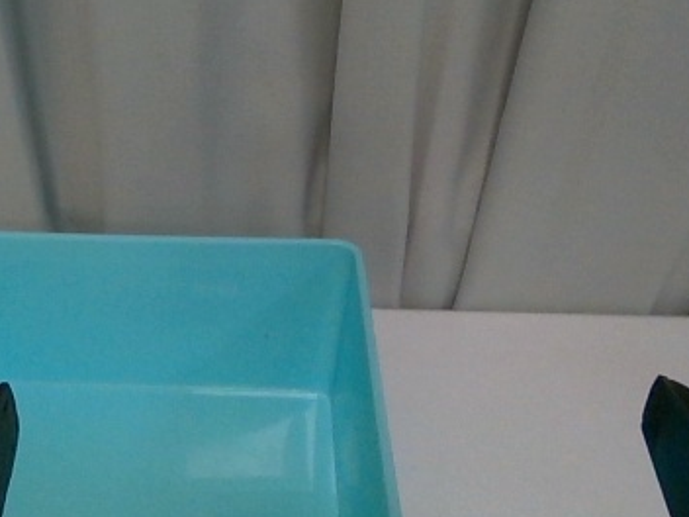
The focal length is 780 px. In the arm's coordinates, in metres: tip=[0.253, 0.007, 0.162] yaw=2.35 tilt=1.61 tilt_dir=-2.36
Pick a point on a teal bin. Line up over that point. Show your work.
Teal bin: at (130, 241)
Where the gripper would land: below the image
Error right in the image: about -0.066 m
Error up in the image: about 0.277 m
Image right, in the arm's axes = (cos(yaw), sin(yaw)) = (cos(2.35), sin(2.35)) = (-0.703, 0.711)
Image up, in the arm's axes = (-sin(yaw), cos(yaw)) = (-0.711, -0.703)
Move = error right * image right + error up * image up = -0.066 * (-0.703, 0.711) + 0.277 * (-0.711, -0.703) = (-0.151, -0.242) m
New position = tip + move = (0.253, 0.007) + (-0.151, -0.242) = (0.102, -0.235) m
Length of the move = sqrt((-0.151)^2 + (-0.242)^2) = 0.285 m
Lined up before the move (within 0.02 m)? 0.285 >= 0.02, so no
